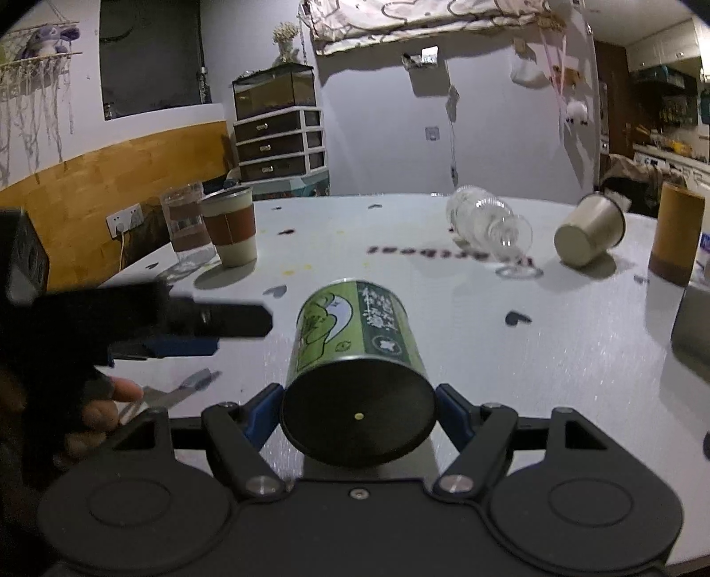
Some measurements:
How far back from the lens is the spot at pixel (596, 131)?
Answer: 33.9 inches.
Which is closer: the spot at pixel (176, 107), the white table @ (554, 346)?
Answer: The white table @ (554, 346).
What's the depth to the green printed cup @ (355, 351)?
Answer: 4.4 inches.
Next, the distance between the metal cup @ (590, 230) and the green printed cup @ (355, 351).
Answer: 13.6 inches.
At what distance from the camera does the brown sleeve @ (230, 226) appear?
Answer: 16.0 inches.
How far do you reckon the brown sleeve @ (230, 226) is from the white table @ (554, 346)?
Answer: 15.7 inches.
distance from the spot at pixel (176, 107) to the spot at pixel (194, 397)?
Answer: 62.1 inches.
